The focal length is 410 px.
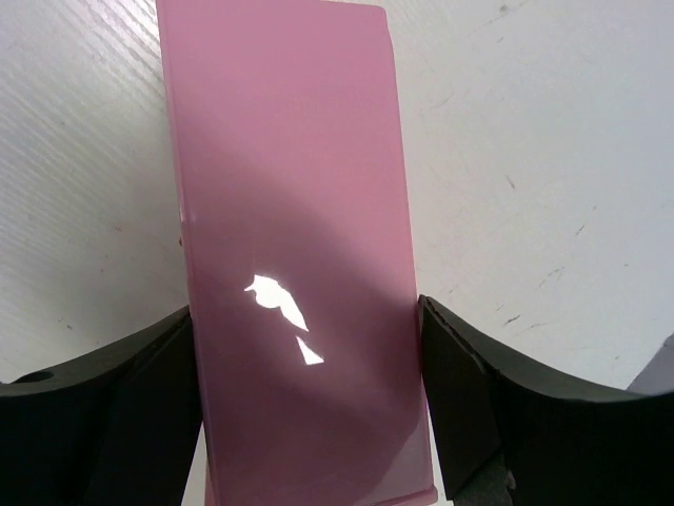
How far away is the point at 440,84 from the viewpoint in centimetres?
22.2

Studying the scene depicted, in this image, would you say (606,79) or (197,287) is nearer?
(197,287)

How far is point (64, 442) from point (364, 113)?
108mm

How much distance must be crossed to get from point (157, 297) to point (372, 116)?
0.139 m

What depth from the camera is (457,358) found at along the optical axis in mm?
101

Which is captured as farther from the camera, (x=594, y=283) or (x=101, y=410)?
(x=594, y=283)

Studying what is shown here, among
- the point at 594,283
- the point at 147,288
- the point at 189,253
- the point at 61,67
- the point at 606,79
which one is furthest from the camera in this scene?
the point at 594,283

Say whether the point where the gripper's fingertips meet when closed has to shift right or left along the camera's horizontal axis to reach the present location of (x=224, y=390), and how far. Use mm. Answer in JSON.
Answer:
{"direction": "left", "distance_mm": 25}

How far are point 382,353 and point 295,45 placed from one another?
0.095 metres

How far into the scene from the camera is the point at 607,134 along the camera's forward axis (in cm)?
27.3

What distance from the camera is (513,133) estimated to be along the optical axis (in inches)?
9.70

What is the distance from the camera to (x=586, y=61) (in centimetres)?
25.0

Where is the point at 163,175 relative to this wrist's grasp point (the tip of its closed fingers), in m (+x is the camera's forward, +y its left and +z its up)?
(0.038, 0.073, 0.055)

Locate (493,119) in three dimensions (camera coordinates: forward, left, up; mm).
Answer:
(239, -91, 81)

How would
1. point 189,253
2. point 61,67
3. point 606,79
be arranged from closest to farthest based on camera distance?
point 189,253, point 61,67, point 606,79

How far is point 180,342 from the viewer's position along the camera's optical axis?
0.355ft

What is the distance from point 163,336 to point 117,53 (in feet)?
0.437

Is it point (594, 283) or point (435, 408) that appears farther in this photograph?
point (594, 283)

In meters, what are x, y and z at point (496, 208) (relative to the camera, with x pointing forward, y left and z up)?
(0.258, -0.100, 0.032)

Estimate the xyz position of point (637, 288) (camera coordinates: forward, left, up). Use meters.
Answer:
(0.330, -0.243, -0.023)

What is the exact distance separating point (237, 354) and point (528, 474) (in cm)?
7.7

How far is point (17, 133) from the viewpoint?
6.50 inches

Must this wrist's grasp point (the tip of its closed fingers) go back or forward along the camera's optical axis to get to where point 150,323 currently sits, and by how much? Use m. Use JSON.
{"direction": "forward", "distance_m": 0.055}

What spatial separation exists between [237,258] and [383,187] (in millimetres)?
49

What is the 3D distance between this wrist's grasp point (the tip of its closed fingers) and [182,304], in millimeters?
92

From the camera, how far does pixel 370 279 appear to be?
0.126 meters

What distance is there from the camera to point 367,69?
126 mm
